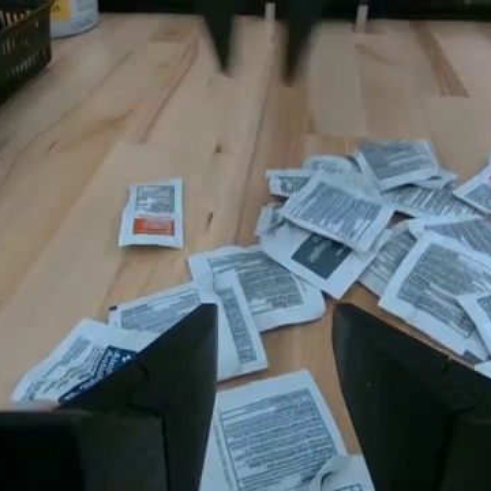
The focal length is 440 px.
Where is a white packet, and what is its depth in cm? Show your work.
Pixel: (150, 227)
Edges: (123, 213), (182, 213)
Apparent span = 182 − 123 = 59 px
Real span ≈ 3.2 cm
Depth = focal length × real span / apparent span = 440 × 3.2 / 59 = 23.9 cm
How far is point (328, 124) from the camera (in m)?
0.324
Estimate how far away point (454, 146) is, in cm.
29.9
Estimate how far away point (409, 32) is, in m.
0.482
